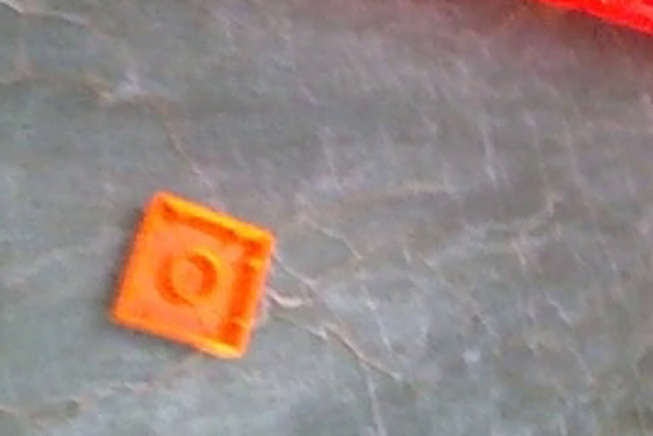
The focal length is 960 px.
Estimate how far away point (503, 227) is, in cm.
30.5
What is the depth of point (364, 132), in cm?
28.5
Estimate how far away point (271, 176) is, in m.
0.266
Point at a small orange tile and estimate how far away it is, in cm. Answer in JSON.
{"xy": [196, 274], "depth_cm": 24.0}
